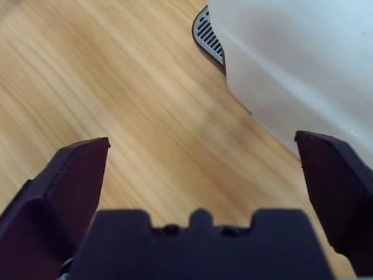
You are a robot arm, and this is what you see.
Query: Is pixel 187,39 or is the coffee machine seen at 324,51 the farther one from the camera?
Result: Pixel 187,39
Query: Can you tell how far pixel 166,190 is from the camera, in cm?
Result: 31 cm
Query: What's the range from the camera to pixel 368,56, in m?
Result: 0.11 m
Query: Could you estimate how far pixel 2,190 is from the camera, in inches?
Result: 14 in
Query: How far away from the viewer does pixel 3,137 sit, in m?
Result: 0.38 m
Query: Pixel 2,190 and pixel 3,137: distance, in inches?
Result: 3 in
